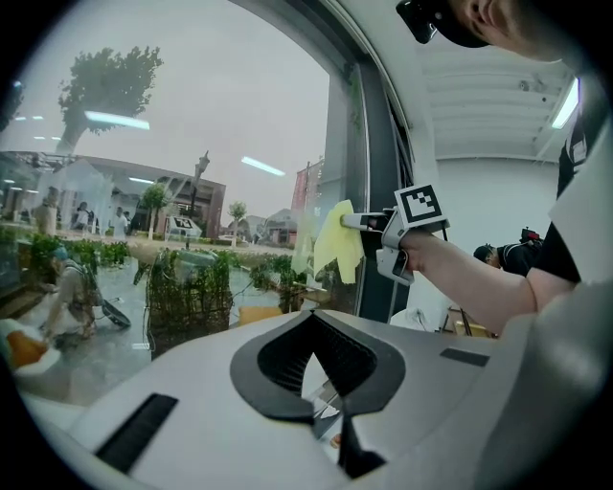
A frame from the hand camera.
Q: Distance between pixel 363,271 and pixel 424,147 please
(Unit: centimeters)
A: 158.7cm
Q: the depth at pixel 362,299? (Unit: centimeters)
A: 54.4cm
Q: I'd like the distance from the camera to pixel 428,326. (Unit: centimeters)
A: 90.9cm
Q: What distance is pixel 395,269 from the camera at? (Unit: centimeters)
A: 22.2cm
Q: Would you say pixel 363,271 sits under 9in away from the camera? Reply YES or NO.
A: NO
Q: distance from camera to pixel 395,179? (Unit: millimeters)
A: 505mm
